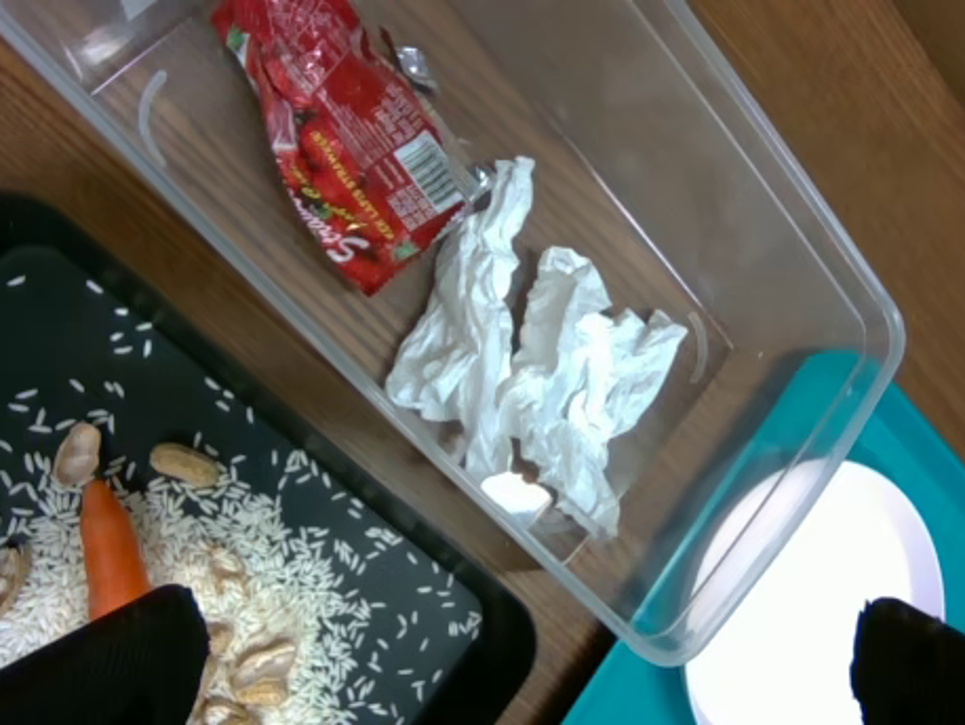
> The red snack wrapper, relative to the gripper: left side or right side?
For the red snack wrapper, it's left.
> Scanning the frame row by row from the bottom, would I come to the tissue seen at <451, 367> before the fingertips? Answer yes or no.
No.
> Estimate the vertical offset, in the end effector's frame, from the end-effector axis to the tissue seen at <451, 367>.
It's 0.053 metres down.
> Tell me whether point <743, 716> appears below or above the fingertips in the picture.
Point <743, 716> appears below the fingertips in the picture.
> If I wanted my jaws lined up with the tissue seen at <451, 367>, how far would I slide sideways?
It's 0.034 metres left.
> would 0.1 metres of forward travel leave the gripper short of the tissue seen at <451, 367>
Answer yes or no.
yes
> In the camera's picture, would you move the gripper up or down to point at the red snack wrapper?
In the picture, up.
